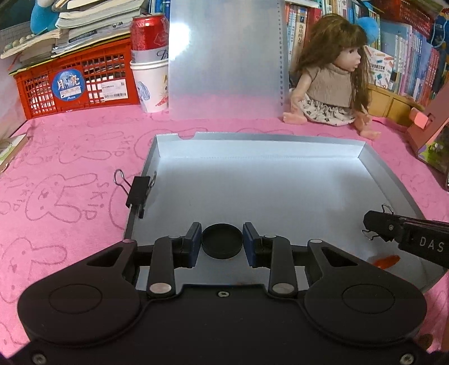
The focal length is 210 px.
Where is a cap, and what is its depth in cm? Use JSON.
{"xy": [222, 244], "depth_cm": 16.1}
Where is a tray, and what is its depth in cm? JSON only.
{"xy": [393, 179], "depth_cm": 21.2}
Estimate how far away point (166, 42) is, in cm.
29.3
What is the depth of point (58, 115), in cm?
37.1
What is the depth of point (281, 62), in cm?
35.5
